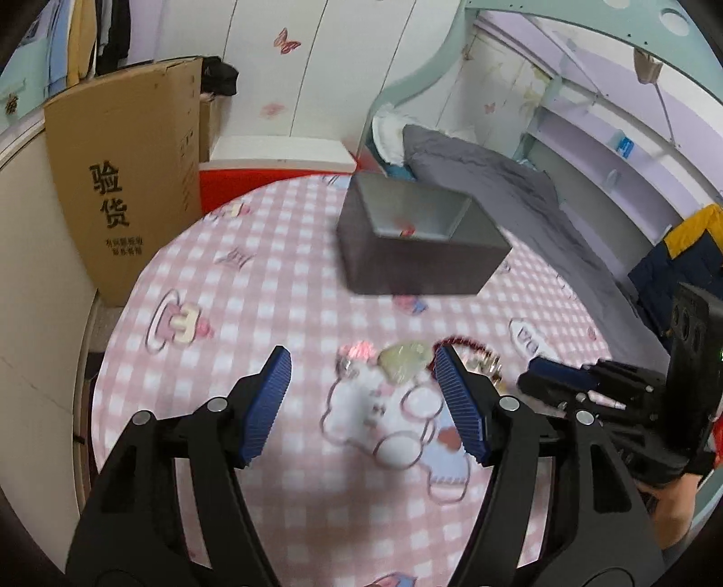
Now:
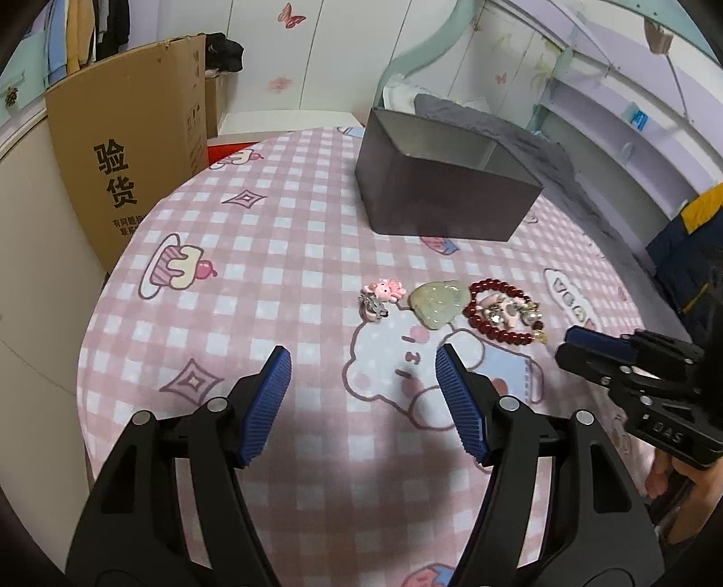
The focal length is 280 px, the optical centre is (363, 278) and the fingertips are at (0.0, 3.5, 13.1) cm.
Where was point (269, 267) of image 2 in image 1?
[259, 329]
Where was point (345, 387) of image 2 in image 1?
[322, 433]
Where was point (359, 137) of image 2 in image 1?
[342, 189]
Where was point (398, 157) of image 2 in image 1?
[373, 235]
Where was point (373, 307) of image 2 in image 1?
[347, 366]
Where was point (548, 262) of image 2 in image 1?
[516, 312]
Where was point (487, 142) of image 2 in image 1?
[462, 200]
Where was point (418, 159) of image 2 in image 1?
[389, 238]
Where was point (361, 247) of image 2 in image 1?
[339, 309]
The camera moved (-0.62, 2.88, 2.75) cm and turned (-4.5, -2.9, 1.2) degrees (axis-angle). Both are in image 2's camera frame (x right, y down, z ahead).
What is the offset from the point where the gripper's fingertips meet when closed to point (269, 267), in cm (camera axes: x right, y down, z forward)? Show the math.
In image 1: (259, 329)
Lens distortion: too large to triangulate
Depth ~ 16.3 cm
Right of the camera ~ -5.7 cm
Down from the camera ~ -0.6 cm
Offset = (right, down, depth) - fingertips = (-5.7, -0.6, 16.3) - (0.0, 3.5, 13.1) = (-5.7, -4.1, 3.2) cm
Is that point where the fingertips would close? no
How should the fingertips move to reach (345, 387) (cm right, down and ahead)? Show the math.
In image 1: (322, 433)
Lens distortion: too large to triangulate
Depth ~ 12.8 cm
Right of the camera ~ -0.9 cm
Down from the camera ~ 5.3 cm
Offset = (right, down, depth) - fingertips = (-0.9, 5.3, 12.8) - (0.0, 3.5, 13.1) = (-0.9, 1.8, -0.3) cm
Is that point where the fingertips would close? maybe
